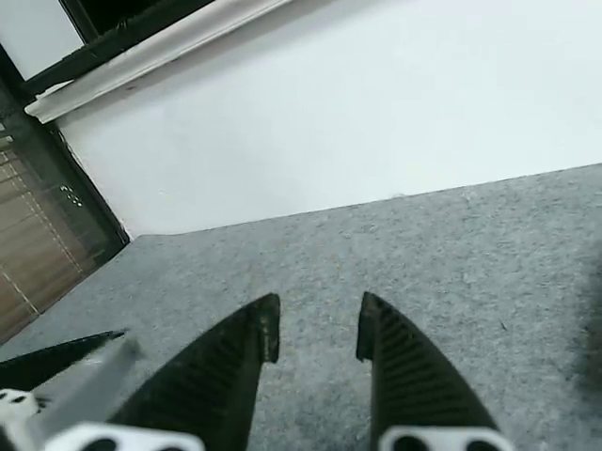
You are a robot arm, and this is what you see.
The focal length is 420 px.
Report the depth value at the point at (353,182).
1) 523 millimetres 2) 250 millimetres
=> 1
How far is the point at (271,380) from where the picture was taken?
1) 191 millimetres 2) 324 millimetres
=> 2
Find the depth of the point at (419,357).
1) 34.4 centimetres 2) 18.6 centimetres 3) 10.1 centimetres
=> 3
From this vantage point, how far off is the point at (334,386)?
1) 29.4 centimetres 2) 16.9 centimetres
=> 1
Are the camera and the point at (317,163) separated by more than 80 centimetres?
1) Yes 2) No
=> 2
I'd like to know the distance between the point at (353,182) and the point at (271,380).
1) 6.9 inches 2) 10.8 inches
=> 2
